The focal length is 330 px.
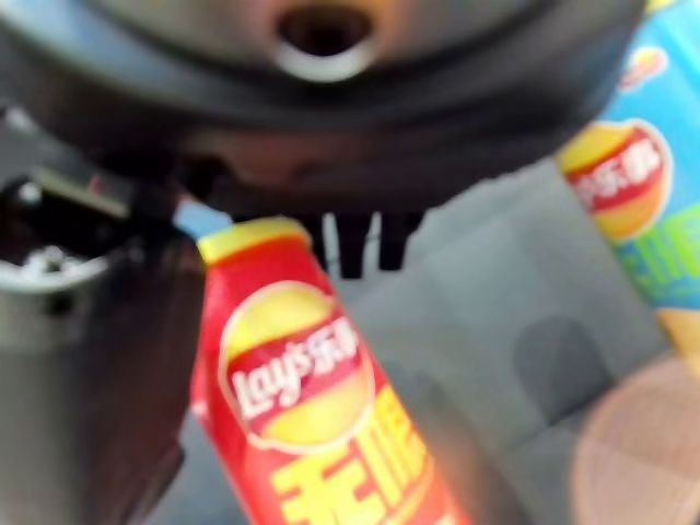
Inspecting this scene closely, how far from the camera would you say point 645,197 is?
0.123 meters

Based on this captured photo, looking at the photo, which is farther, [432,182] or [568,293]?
[568,293]

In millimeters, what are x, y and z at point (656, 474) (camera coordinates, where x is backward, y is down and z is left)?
(-180, 112, -172)

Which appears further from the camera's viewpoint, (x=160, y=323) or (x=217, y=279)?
(x=217, y=279)

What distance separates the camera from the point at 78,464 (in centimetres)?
5.9

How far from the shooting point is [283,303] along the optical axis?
0.096 m

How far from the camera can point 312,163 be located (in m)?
0.054

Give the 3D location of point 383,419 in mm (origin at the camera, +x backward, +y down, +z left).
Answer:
(-94, 42, -10)

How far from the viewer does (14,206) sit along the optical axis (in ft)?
0.160

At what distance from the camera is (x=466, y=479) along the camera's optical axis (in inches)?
9.14

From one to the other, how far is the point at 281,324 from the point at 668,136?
0.474 ft

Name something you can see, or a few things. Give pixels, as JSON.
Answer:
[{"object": "red can", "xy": [318, 416]}, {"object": "blue can", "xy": [645, 197]}]

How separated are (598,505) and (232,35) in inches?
10.84

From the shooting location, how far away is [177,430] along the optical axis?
81mm

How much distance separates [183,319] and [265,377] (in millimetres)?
32

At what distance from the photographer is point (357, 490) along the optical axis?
8.5 centimetres

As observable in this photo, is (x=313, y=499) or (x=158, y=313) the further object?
(x=313, y=499)
